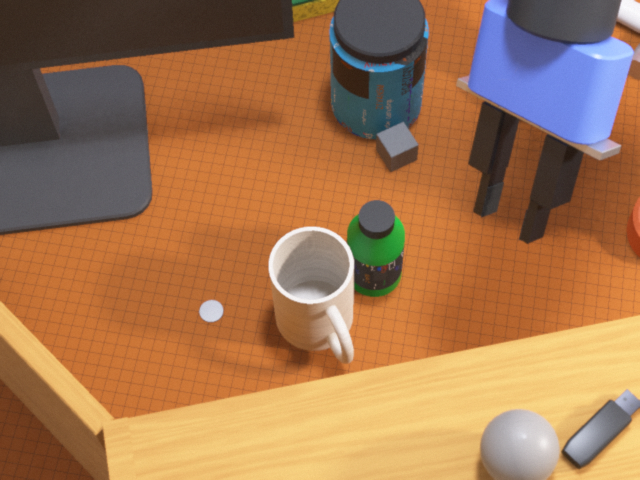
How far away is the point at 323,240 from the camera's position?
1016mm

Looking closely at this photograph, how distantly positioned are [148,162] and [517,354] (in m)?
0.53

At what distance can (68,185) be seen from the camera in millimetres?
1133

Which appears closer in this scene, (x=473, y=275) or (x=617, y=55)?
(x=617, y=55)

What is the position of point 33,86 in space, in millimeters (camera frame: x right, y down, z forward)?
(-253, -135, 1076)

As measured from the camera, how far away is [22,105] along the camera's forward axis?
3.605 feet

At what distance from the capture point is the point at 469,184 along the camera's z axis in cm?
113.6

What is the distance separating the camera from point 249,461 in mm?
686

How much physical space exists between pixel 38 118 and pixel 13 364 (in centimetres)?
37.1

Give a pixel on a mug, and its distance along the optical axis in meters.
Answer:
[314,277], 1.084 meters

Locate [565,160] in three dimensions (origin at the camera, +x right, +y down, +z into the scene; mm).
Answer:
(156, -51, 774)

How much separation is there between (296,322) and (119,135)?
27.8cm

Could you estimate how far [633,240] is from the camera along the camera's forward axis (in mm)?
1089

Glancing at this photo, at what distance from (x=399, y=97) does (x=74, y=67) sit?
33.5cm

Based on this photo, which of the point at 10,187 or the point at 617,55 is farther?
the point at 10,187

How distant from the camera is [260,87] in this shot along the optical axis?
1190 millimetres

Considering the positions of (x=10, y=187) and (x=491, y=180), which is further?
(x=10, y=187)

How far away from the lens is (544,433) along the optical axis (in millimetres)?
649

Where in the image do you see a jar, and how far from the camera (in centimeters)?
(377, 64), 105.2 centimeters
